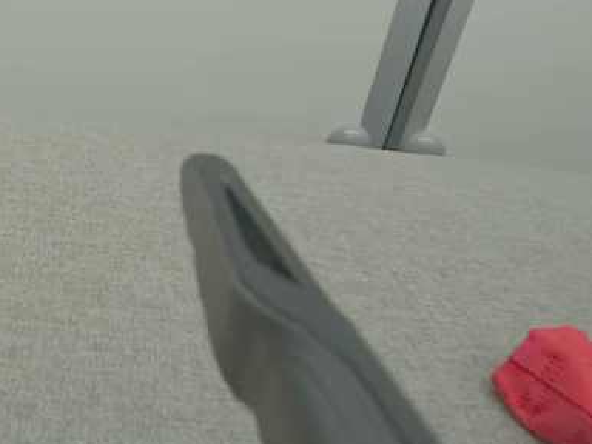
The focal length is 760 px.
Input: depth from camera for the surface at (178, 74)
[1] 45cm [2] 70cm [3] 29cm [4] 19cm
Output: 2
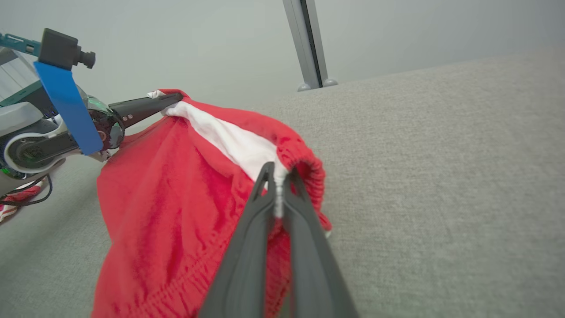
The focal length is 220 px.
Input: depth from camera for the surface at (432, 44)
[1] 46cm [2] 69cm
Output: 1
